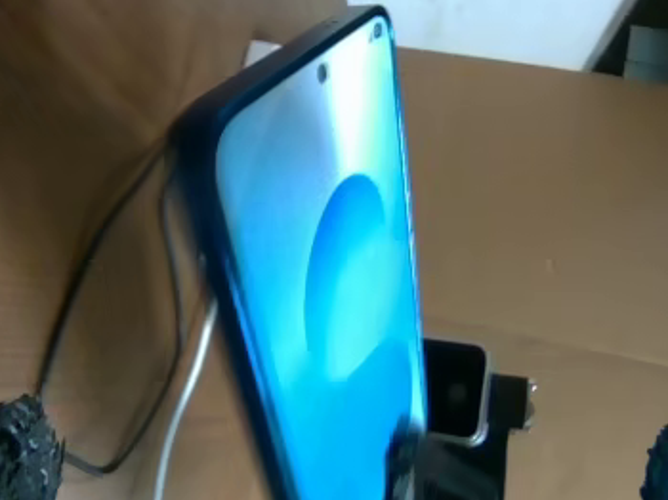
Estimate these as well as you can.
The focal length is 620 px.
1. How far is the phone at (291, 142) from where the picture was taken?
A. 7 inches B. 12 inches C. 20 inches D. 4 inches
D. 4 inches
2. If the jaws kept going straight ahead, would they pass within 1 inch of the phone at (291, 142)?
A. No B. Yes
A. No
